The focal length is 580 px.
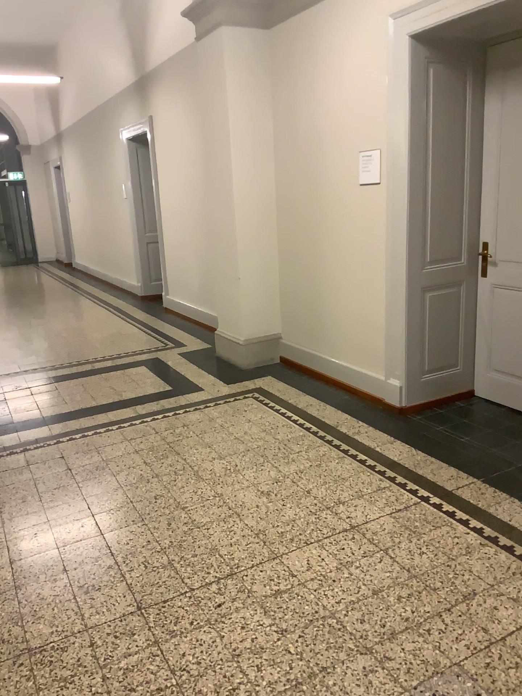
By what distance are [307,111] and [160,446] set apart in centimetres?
269

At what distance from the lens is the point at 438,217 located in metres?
3.76

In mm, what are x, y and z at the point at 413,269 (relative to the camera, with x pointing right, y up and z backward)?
(998, 463, -3752)

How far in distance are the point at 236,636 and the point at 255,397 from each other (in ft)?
7.97

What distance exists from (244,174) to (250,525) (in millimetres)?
3090

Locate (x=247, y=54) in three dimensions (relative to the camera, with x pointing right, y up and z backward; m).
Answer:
(-0.10, 2.32, -4.68)

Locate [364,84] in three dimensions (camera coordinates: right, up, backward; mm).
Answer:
(675, 1655, -3729)

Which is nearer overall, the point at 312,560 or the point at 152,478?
the point at 312,560

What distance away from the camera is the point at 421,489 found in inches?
115

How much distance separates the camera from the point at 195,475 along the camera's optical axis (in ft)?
10.5

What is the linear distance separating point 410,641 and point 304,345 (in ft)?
10.3

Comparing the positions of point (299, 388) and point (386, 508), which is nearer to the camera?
point (386, 508)

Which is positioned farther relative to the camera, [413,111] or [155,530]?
[413,111]

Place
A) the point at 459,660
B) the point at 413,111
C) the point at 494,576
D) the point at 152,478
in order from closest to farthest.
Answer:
the point at 459,660, the point at 494,576, the point at 152,478, the point at 413,111

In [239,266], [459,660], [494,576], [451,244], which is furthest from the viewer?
[239,266]

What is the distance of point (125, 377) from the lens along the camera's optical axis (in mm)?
4945

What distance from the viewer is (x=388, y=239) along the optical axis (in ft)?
12.2

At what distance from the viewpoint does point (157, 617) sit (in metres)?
2.13

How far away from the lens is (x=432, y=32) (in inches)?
130

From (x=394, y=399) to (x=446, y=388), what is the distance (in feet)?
1.35

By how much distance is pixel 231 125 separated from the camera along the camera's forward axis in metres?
4.68

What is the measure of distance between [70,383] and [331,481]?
8.92 feet

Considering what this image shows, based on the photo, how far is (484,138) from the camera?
369 centimetres
